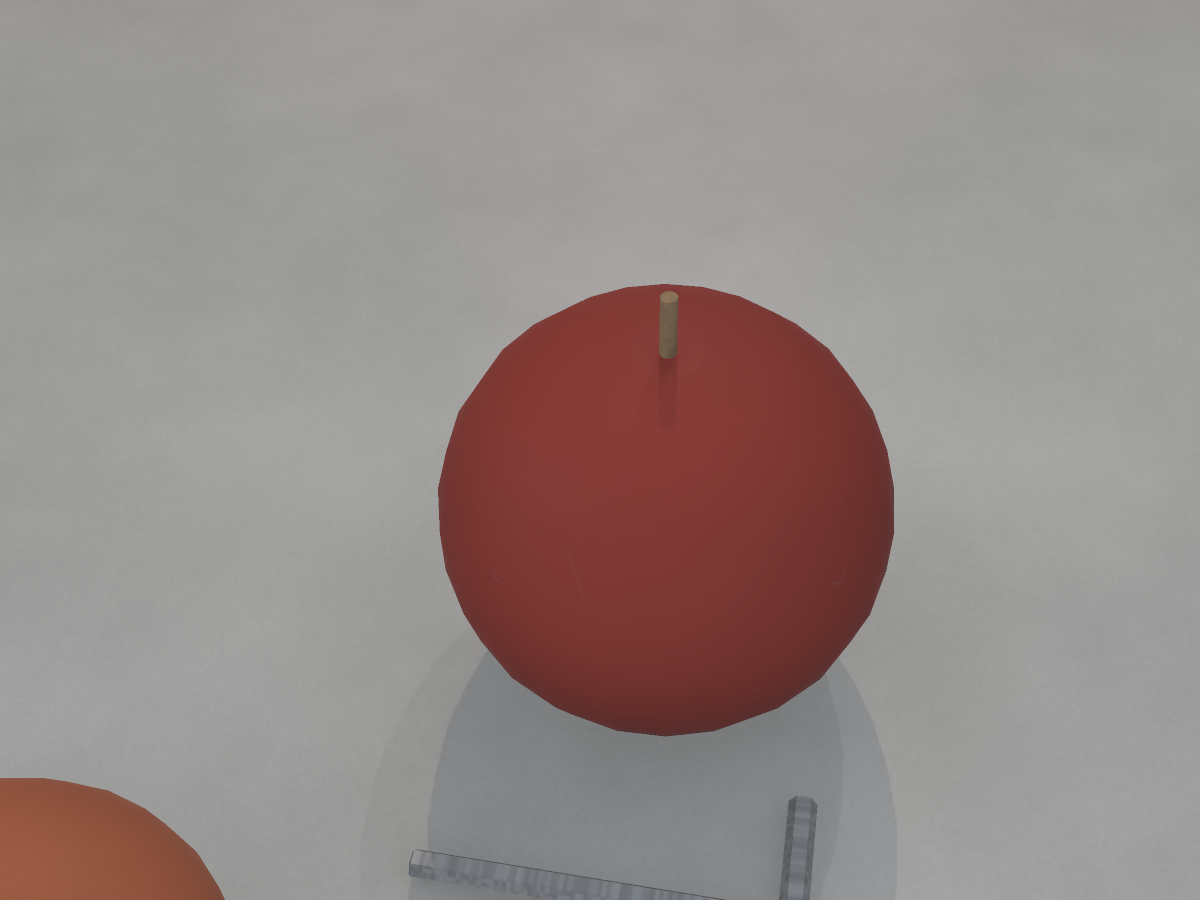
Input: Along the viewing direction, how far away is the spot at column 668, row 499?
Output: Approximately 18.3 centimeters
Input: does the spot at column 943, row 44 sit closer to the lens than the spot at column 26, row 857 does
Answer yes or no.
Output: No
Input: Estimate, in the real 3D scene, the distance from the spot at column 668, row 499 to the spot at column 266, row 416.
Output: Approximately 12.6 centimeters
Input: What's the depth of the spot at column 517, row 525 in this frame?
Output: Approximately 19.0 centimeters
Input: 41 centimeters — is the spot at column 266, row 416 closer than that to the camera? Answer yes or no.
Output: Yes
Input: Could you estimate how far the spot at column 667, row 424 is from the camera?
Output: Approximately 18.7 centimeters
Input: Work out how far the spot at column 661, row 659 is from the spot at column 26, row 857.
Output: Approximately 8.2 centimeters
